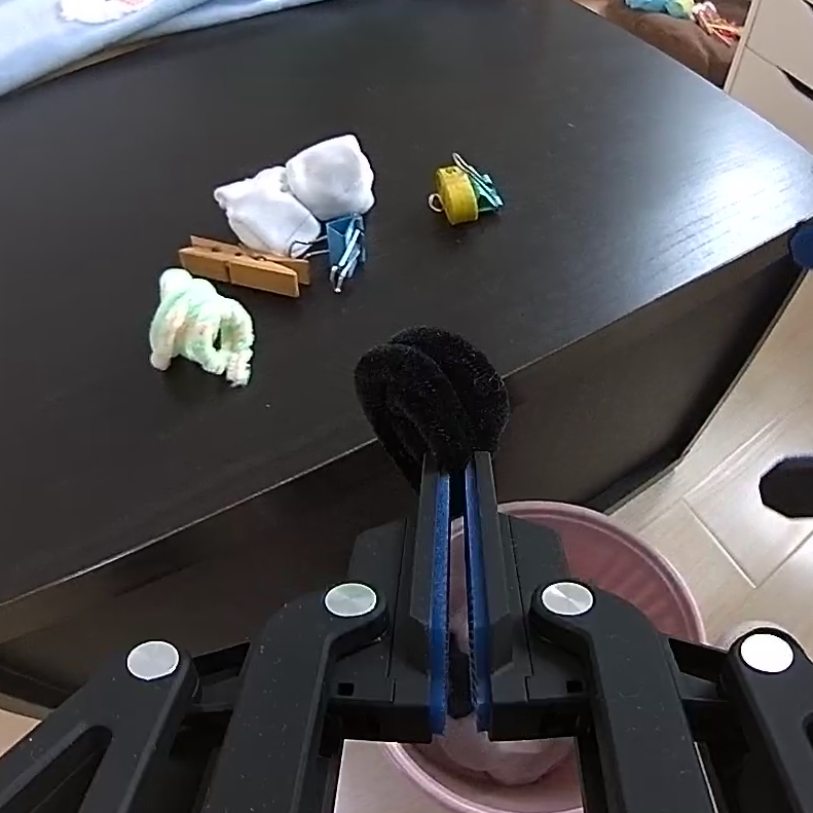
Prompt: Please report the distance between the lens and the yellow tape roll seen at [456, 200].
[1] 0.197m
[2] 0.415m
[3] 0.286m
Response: [3]

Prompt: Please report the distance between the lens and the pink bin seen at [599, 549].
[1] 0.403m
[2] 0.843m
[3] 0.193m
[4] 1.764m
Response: [1]

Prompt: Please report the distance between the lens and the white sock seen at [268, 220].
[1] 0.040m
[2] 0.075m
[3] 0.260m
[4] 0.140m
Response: [3]

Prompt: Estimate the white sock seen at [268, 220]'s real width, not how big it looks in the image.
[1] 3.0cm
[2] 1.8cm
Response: [1]

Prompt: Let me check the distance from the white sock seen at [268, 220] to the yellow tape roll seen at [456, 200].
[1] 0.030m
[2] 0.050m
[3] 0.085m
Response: [3]

